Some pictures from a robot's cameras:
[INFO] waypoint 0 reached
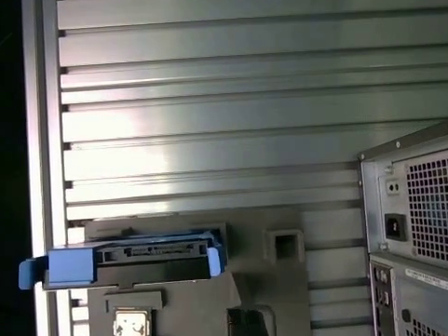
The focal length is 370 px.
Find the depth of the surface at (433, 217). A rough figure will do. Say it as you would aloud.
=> eleven inches
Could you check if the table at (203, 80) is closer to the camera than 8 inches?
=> no
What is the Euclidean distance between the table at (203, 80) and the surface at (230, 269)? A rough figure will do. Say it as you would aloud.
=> eight inches
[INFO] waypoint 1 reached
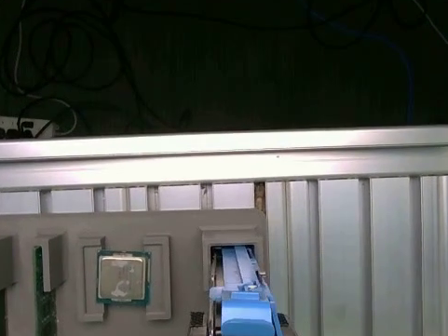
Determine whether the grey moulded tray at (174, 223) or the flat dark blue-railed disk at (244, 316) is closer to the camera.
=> the flat dark blue-railed disk
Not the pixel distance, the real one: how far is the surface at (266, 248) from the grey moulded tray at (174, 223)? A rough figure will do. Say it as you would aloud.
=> three inches
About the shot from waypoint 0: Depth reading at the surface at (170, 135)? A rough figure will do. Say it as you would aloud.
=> fifteen inches
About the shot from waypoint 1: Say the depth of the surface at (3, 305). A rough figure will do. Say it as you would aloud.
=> ten inches
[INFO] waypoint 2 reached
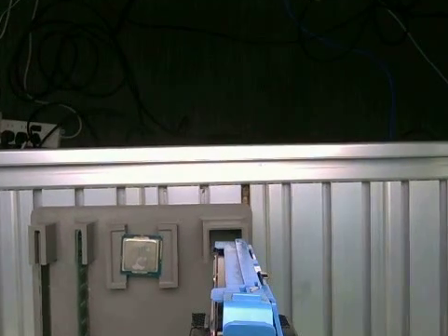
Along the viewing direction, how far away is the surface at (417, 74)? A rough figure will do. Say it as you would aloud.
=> forty-eight inches
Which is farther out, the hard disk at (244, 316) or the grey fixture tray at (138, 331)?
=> the grey fixture tray
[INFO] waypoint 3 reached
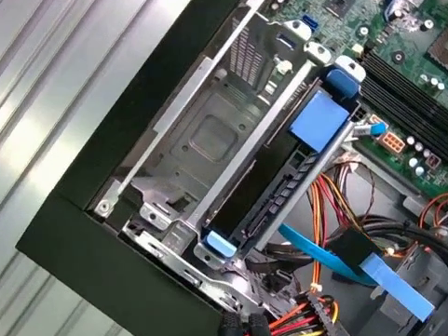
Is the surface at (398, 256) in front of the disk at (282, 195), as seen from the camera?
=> no
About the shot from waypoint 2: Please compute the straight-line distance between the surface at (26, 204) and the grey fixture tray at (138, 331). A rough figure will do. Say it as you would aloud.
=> six inches
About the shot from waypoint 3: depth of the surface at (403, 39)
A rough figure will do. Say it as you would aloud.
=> thirteen inches
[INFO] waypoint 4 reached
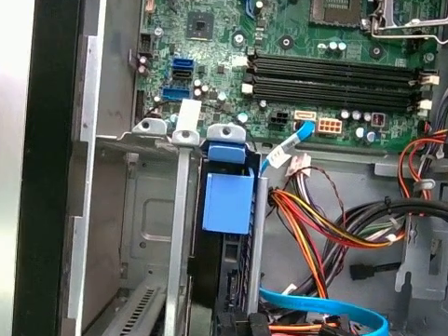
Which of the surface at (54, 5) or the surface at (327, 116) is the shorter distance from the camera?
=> the surface at (54, 5)
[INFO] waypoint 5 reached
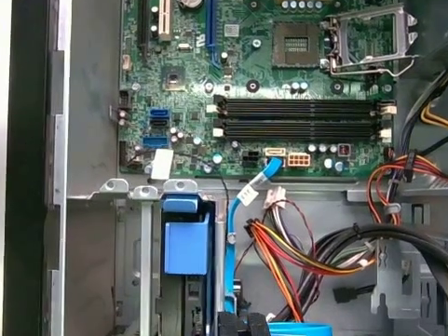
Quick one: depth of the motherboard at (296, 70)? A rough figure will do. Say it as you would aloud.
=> thirteen inches
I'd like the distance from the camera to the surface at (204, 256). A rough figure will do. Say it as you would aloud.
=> seven inches
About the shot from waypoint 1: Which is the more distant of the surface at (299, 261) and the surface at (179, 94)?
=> the surface at (179, 94)
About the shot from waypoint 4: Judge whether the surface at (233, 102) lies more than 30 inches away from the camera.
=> no
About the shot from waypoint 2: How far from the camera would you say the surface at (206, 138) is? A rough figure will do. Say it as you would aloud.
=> forty-six inches
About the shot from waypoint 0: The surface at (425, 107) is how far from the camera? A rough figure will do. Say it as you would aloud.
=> fifteen inches
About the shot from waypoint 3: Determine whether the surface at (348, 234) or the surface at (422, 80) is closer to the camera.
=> the surface at (348, 234)
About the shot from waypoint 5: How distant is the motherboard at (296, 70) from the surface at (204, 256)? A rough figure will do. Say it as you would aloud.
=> eight inches
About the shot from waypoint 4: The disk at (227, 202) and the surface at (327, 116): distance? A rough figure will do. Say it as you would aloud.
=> seven inches
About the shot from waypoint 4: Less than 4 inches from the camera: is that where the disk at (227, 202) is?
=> no
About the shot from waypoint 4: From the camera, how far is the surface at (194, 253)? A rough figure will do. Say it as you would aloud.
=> seven inches
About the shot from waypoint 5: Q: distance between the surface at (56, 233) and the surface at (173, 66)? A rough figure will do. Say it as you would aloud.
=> eight inches
